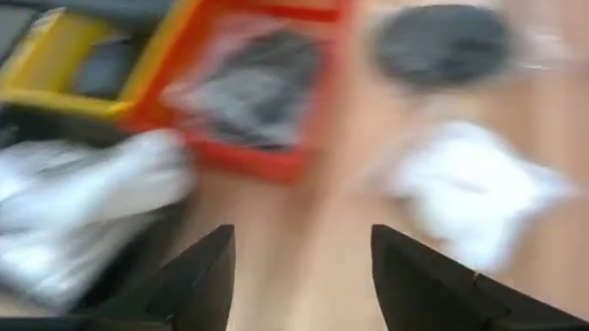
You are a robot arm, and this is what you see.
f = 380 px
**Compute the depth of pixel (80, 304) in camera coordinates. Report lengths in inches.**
7.8

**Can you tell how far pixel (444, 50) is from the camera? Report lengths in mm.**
282

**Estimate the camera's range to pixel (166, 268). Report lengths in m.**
0.073

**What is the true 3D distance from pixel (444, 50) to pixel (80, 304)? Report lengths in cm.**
29.1

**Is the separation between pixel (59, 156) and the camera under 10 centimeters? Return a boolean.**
false

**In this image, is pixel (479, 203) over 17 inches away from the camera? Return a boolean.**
false

